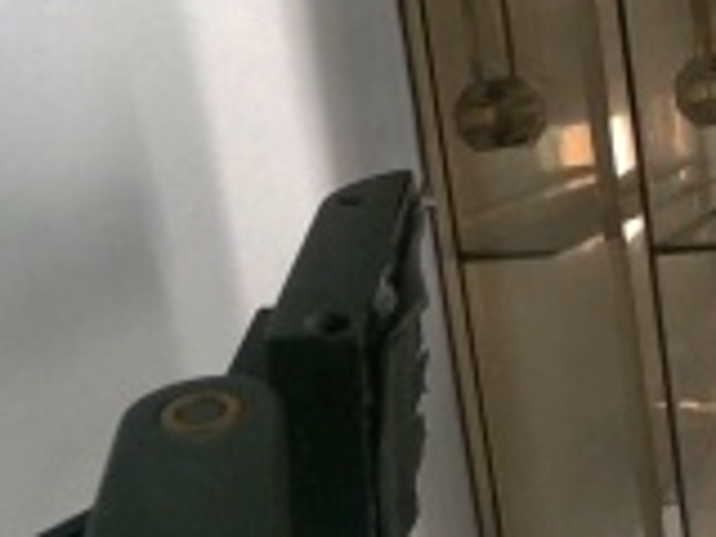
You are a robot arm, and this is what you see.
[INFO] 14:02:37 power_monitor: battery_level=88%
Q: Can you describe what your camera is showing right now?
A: A dark gripper finger with a ragged inner edge is in front of a pale grey-white surface, beside brownish see-through compartments with faceted knobs.
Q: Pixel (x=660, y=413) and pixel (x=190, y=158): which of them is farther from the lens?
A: Pixel (x=660, y=413).
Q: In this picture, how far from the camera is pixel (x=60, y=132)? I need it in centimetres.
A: About 11.3 cm.
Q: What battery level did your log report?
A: 88%
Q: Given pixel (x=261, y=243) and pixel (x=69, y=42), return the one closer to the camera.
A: Pixel (x=69, y=42).
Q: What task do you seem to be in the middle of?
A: Possibly reaching toward see-through compartments with knobs
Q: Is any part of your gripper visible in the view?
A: Yes, a dark finger is visible.
